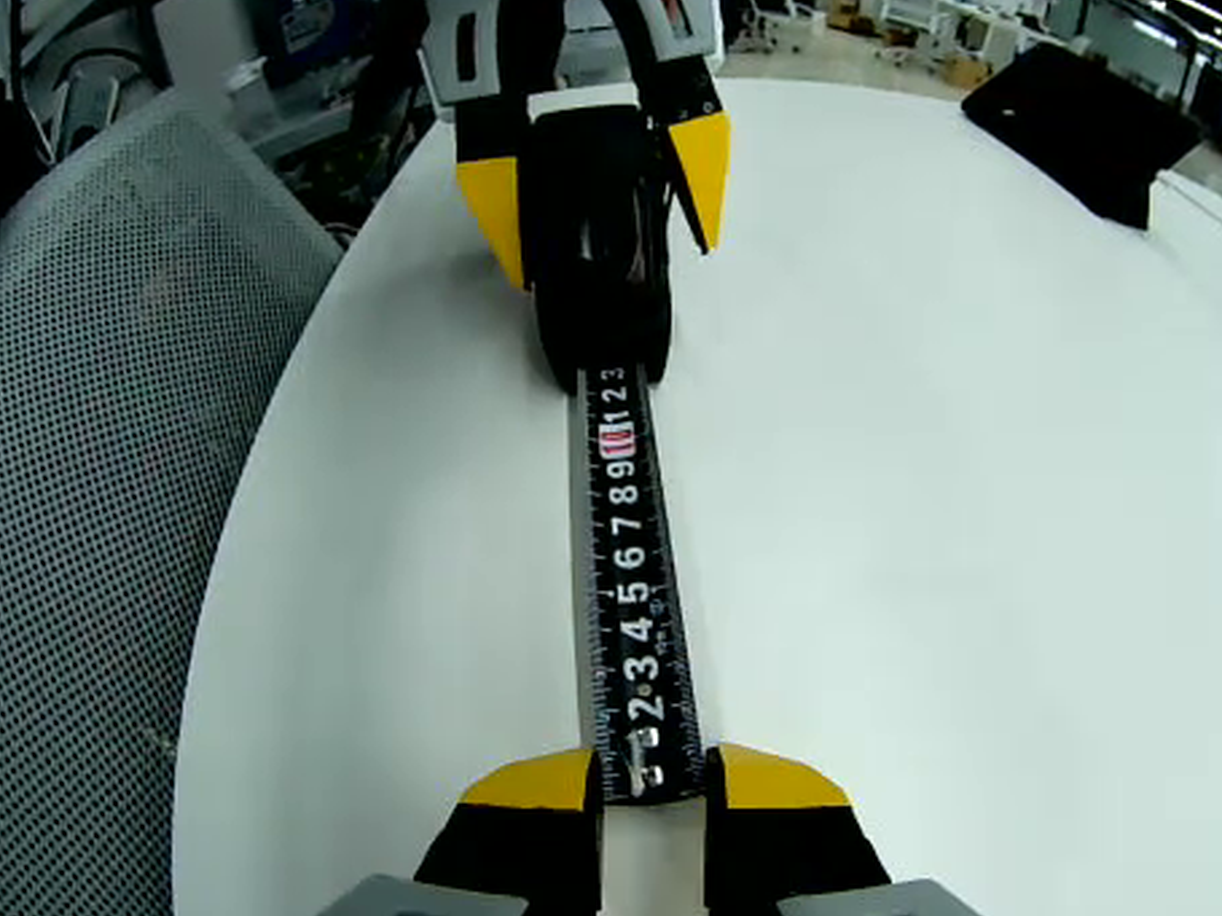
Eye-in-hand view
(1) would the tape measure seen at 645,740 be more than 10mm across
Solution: Yes.
